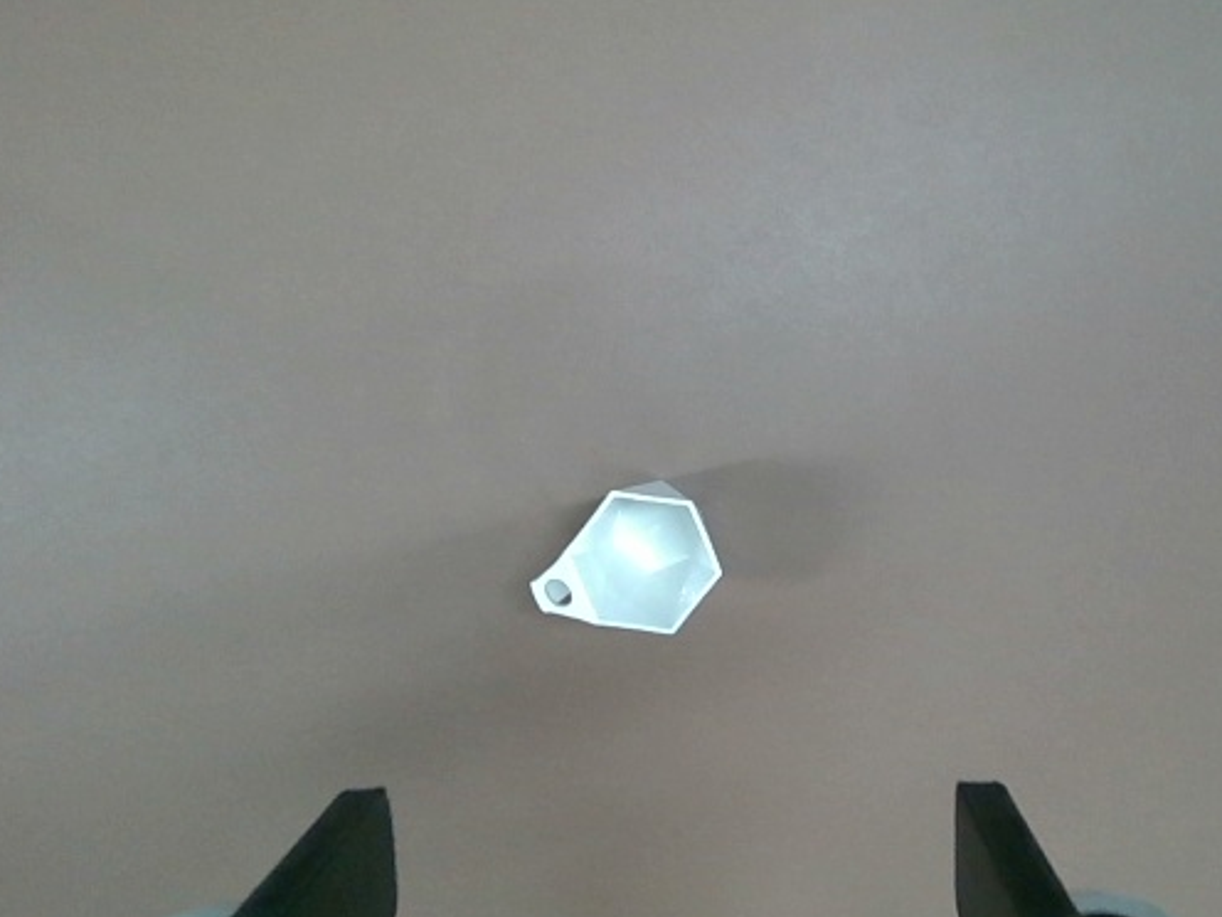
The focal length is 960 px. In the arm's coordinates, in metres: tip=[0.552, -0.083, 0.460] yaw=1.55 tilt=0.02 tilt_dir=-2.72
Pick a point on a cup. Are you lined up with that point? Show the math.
Cup: pixel (644, 560)
Going straight down, the gripper lands at: (722, 478)
Error right in the image ≈ -0.050 m
Error up in the image ≈ -0.049 m
Image right, in the arm's axes = (cos(yaw), sin(yaw)) = (cos(1.55), sin(1.55)) = (0.021, 1.000)
Image up, in the arm's axes = (-sin(yaw), cos(yaw)) = (-1.000, 0.021)
Move = error right * image right + error up * image up = -0.050 * (0.021, 1.000) + (-0.049) * (-1.000, 0.021) = (0.048, -0.051) m
New position = tip + move = (0.552, -0.083) + (0.048, -0.051) = (0.600, -0.134) m
Distance to move = sqrt(0.048^2 + (-0.051)^2) = 0.070 m
Lined up (within 0.02 m)? 0.070 >= 0.02, so no
